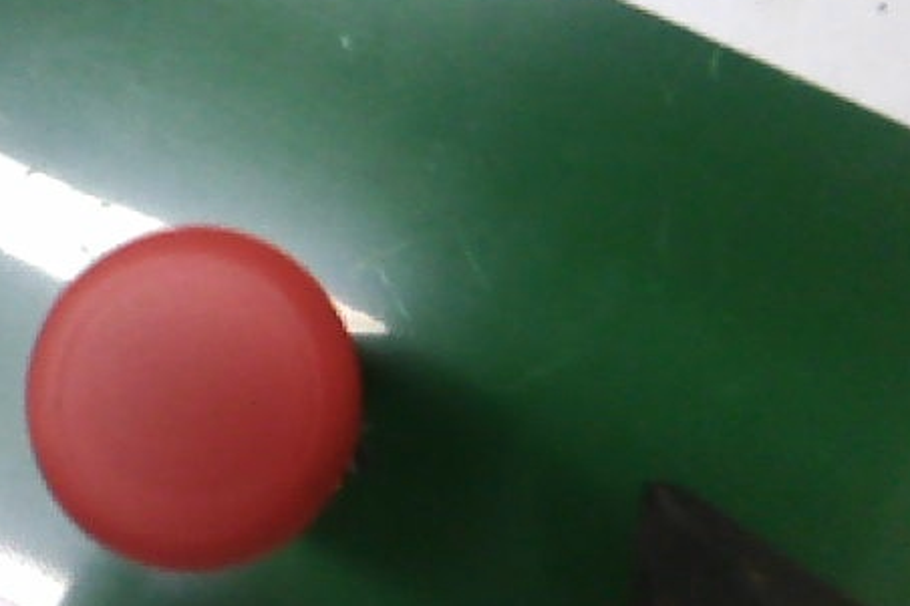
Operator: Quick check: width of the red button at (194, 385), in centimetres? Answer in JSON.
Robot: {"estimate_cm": 3.6}
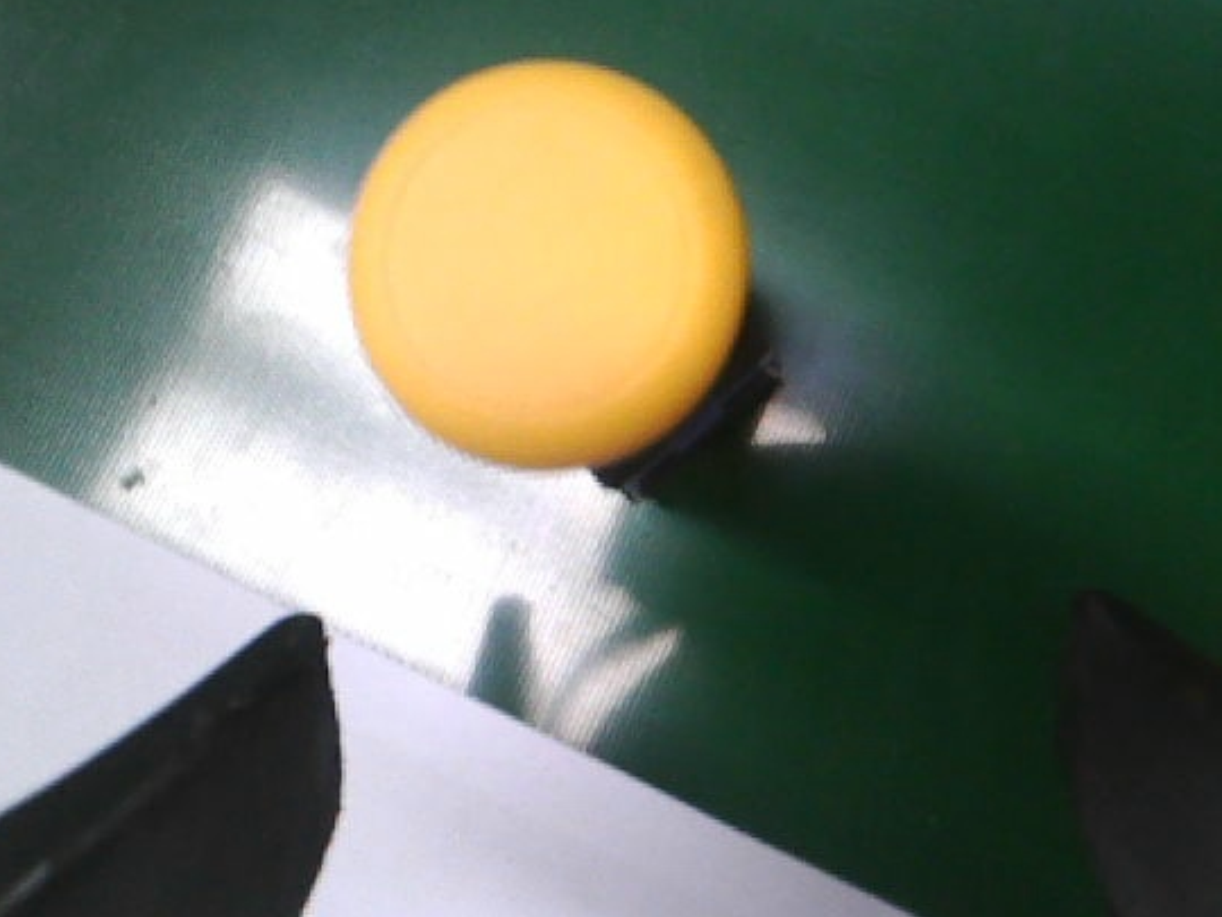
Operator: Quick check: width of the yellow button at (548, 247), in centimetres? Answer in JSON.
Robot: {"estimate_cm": 3.3}
